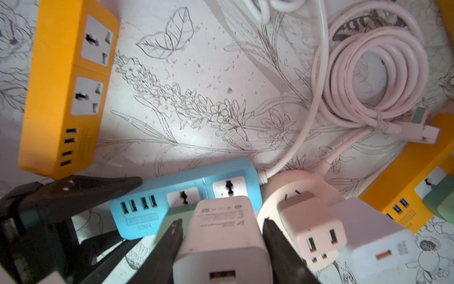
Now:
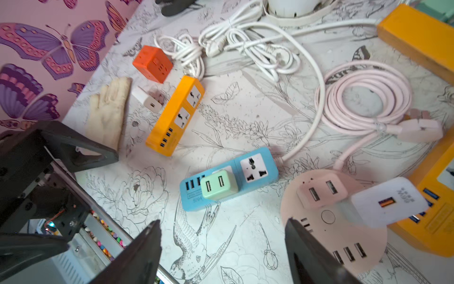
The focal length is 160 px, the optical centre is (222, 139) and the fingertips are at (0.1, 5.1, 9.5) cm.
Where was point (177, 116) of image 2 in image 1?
[74, 99]
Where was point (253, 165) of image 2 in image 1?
[231, 190]
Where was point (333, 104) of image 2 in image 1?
[339, 83]
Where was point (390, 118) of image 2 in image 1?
[394, 115]
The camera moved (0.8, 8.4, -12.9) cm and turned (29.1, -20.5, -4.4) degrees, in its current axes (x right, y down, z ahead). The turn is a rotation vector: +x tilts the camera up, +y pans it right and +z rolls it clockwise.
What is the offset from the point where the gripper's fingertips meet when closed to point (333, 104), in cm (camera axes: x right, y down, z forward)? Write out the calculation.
Match in image 1: (339, 83)
Lens distortion: small
Corrected for the turn = (339, 83) rotated by (-29.1, 20.5, 4.4) degrees = (458, 177)
Disparity in x = 458 - 333 = 125 px
Pixels from centre = 458 - 222 = 236 px
Depth = (focal length * move right - pixels from centre * move ahead) / disparity = (160 * 0.8 - 236 * (-12.9)) / 125 = (128 - (-3044.4)) / 125 = 3172.4 / 125 = 25.4 cm
Right of the camera ~ 17.6 cm
Down from the camera ~ -5.2 cm
Offset = (right, down, depth) - fingertips = (17.6, -5.2, 25.4) - (0.1, 5.1, 9.5) = (17.5, -10.3, 15.9) cm
Between the fingers? no
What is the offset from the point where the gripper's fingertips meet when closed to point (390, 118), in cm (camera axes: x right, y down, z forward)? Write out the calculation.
Match in image 1: (394, 115)
Lens distortion: small
Corrected for the turn = (394, 115) rotated by (-29.1, 20.5, 4.4) degrees = (651, 247)
Disparity in x = 651 - 390 = 261 px
Pixels from centre = 651 - 222 = 429 px
Depth = (focal length * move right - pixels from centre * move ahead) / disparity = (160 * 0.8 - 429 * (-12.9)) / 261 = (128 - (-5534.1)) / 261 = 5662.1 / 261 = 21.7 cm
Right of the camera ~ 22.8 cm
Down from the camera ~ -2.5 cm
Offset = (right, down, depth) - fingertips = (22.8, -2.5, 21.7) - (0.1, 5.1, 9.5) = (22.7, -7.6, 12.2) cm
Between the fingers? no
